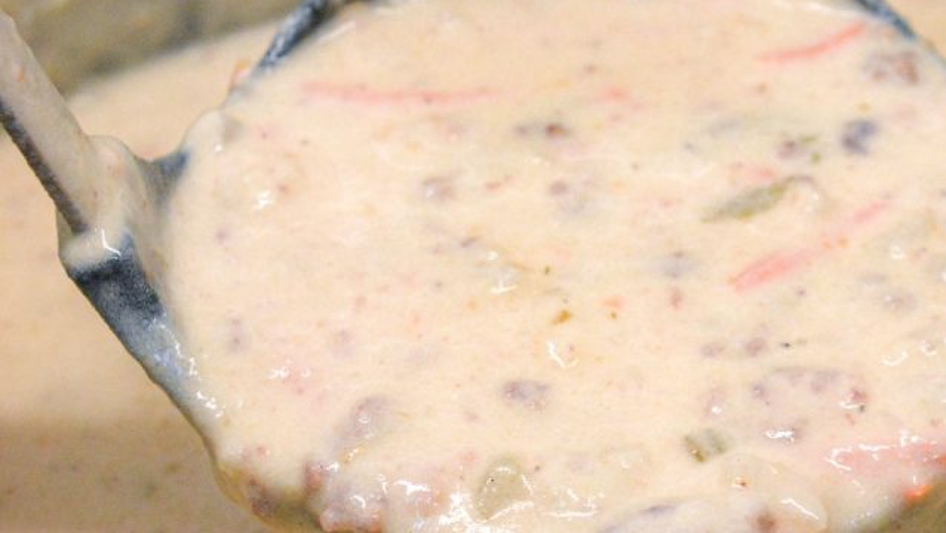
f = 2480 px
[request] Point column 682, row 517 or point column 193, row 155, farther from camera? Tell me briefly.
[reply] Point column 193, row 155, by depth.
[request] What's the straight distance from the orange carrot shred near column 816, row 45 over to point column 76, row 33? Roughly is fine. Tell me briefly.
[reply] Looks like 10cm.
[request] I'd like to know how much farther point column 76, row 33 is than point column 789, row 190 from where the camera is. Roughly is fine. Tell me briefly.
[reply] Something like 8cm.
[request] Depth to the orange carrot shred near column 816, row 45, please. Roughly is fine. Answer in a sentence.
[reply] It's about 26cm away.
